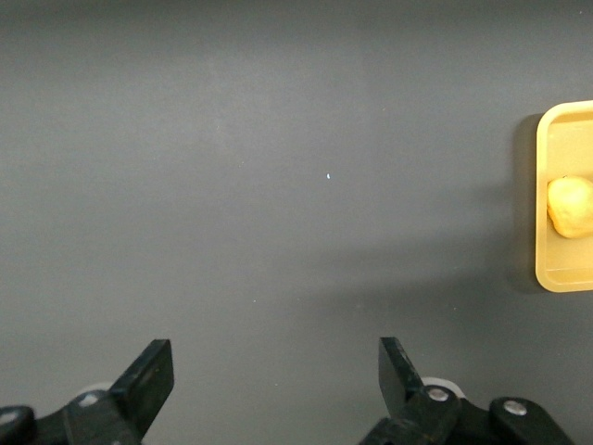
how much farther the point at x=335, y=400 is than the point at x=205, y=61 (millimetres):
76
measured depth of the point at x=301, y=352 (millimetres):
569
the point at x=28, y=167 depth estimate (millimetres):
532
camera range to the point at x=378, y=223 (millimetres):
534
